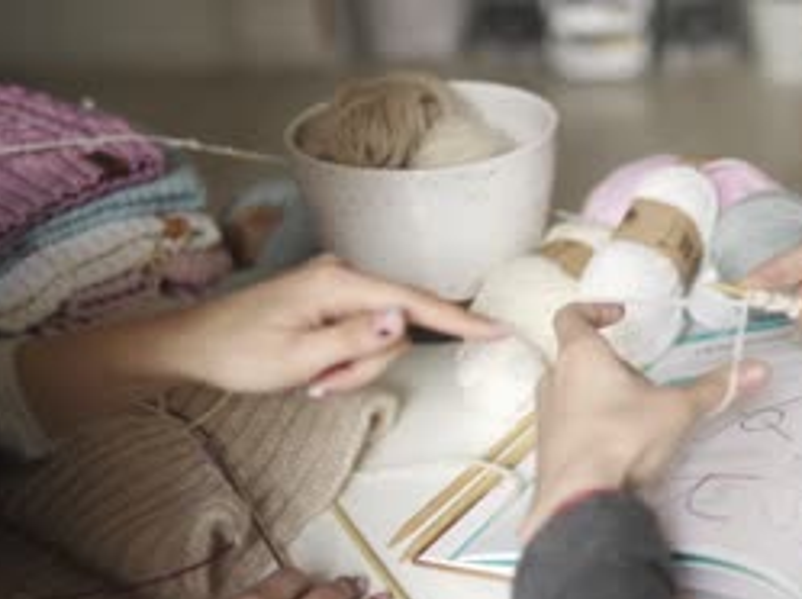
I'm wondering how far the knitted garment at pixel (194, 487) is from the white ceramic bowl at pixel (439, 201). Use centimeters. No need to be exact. about 26 cm
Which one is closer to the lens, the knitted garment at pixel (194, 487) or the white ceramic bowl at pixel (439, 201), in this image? the knitted garment
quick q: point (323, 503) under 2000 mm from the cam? yes
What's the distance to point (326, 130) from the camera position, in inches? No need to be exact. about 53 in
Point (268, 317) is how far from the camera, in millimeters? about 1183 mm
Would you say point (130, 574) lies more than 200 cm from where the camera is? no
